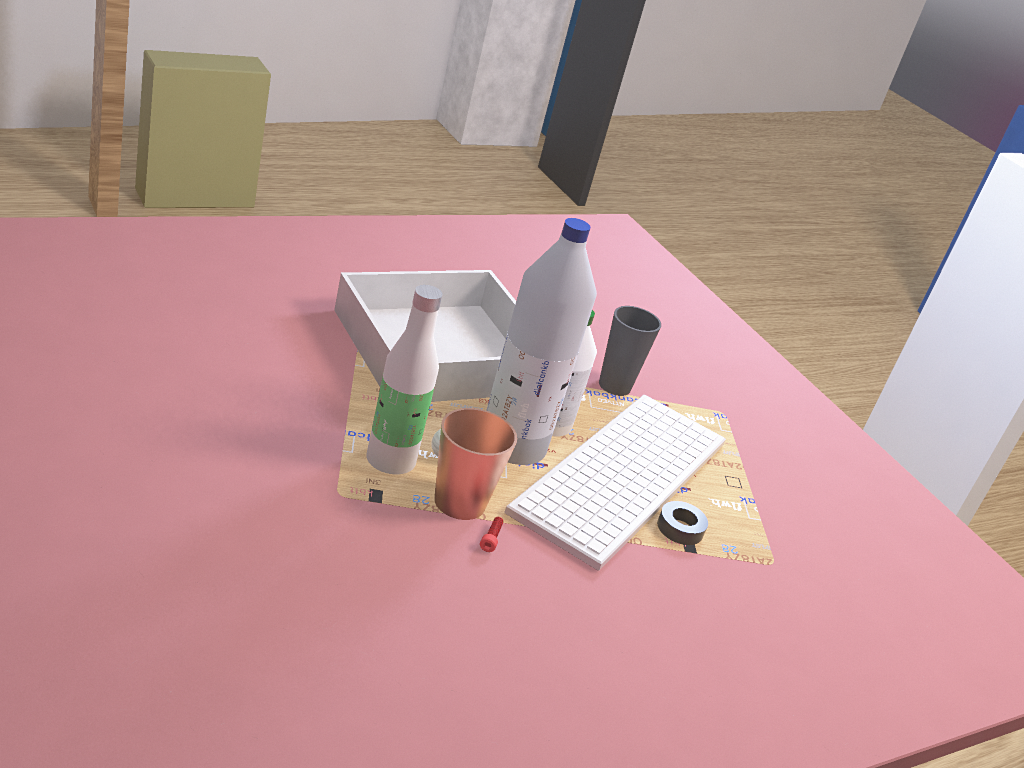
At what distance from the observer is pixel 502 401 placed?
1384 mm

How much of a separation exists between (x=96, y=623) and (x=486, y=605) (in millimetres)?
383

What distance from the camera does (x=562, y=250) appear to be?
129.1 cm

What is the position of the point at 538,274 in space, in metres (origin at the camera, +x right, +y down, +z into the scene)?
(0.030, -0.124, 1.303)

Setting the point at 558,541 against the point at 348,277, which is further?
the point at 348,277

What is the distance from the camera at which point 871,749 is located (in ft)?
3.810

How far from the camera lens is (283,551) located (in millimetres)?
1198

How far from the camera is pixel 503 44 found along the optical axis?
13.731 ft

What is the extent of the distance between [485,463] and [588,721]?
0.297 m

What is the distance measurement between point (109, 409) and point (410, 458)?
34.9 centimetres

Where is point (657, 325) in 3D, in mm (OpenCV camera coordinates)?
(199, -80, 1575)

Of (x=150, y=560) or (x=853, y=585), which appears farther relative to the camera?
(x=853, y=585)

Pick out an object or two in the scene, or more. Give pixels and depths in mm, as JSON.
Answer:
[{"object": "bottle", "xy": [406, 389], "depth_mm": 1280}, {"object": "cup", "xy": [466, 468], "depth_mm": 1255}]

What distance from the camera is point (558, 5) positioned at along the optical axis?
4.194 meters

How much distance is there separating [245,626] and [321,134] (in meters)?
3.260

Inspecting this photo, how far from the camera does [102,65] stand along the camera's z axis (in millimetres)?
3037

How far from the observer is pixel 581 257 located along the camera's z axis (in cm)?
129.5

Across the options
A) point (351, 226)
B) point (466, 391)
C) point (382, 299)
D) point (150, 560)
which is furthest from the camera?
point (351, 226)
